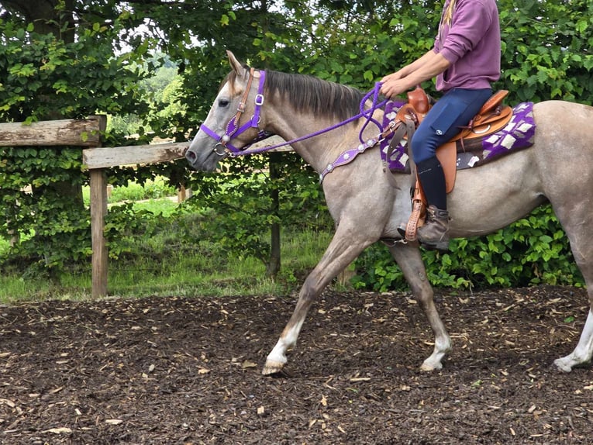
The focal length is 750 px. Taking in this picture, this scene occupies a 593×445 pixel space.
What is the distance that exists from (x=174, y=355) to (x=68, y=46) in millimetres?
3391

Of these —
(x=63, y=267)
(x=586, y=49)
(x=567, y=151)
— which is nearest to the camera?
(x=567, y=151)

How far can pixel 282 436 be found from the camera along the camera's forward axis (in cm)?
415

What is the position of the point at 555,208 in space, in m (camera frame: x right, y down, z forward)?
(1.70, -0.09, 4.90)

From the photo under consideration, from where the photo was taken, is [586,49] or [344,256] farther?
[586,49]

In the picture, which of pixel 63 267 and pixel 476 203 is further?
pixel 63 267

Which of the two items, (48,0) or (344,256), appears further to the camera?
(48,0)

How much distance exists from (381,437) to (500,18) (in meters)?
4.20

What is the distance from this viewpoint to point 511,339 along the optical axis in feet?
19.4

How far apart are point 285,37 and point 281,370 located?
3646mm

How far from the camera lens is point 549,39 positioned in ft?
21.9

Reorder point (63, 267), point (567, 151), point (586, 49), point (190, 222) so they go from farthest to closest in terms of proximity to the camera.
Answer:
1. point (190, 222)
2. point (63, 267)
3. point (586, 49)
4. point (567, 151)

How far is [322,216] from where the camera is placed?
820 centimetres

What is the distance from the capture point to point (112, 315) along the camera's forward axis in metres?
6.69

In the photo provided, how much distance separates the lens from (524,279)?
296 inches

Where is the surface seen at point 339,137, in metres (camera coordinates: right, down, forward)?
(0.30, -0.59, 5.20)

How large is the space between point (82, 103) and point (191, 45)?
4.56ft

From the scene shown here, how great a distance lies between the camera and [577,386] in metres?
4.82

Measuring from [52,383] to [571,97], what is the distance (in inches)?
193

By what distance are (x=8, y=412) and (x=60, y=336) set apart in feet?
5.26

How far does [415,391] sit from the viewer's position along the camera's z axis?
187 inches

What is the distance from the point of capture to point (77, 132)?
7198 mm

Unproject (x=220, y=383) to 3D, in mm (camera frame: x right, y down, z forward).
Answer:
(-503, 1065, 4937)
